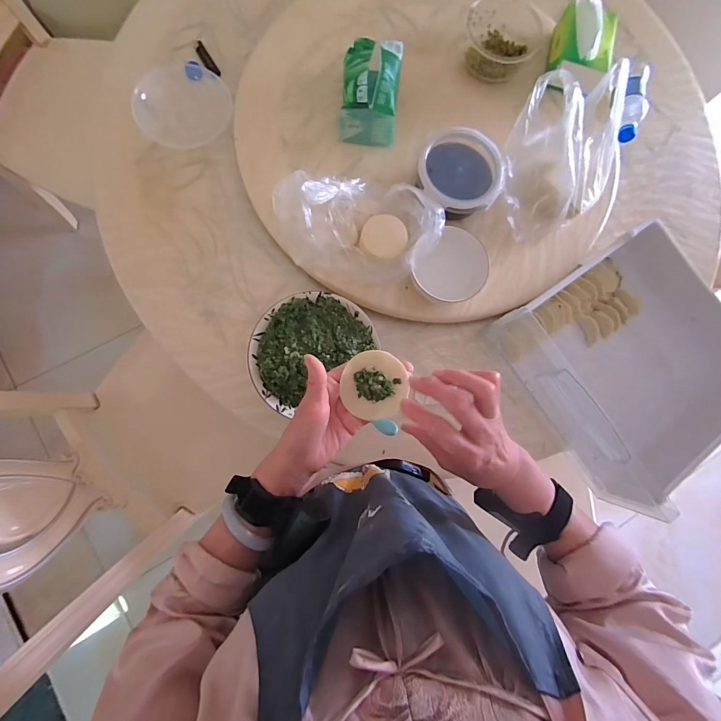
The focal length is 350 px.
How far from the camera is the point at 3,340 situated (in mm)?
1239

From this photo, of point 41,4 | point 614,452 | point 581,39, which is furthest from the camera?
point 41,4

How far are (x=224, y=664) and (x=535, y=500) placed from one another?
29.5 cm

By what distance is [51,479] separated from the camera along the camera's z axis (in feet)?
2.145

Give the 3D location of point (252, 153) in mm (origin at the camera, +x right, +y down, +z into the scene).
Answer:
(-193, -371, 633)

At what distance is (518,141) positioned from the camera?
1.758 ft

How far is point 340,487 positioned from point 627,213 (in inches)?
31.99

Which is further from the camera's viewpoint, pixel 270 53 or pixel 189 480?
pixel 189 480

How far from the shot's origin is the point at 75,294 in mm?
1297

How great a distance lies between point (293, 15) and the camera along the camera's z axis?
0.708 m

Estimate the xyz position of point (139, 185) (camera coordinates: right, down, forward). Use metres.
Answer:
(-0.404, -0.320, 0.645)

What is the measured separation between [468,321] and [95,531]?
1360 mm

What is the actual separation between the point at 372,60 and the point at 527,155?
0.978ft

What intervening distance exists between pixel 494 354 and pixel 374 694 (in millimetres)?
539

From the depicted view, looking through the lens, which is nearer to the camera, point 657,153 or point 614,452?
point 614,452

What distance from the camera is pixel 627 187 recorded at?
74.9 centimetres

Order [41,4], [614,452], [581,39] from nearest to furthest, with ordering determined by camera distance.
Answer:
[614,452] → [581,39] → [41,4]

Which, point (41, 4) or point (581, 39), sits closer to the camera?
point (581, 39)

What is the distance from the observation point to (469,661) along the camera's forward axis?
0.216 m

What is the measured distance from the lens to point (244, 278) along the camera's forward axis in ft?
2.101

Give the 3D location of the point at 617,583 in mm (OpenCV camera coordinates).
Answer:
(240, 208, 330)

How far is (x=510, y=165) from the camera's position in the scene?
0.565 m

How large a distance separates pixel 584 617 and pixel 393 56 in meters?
0.823
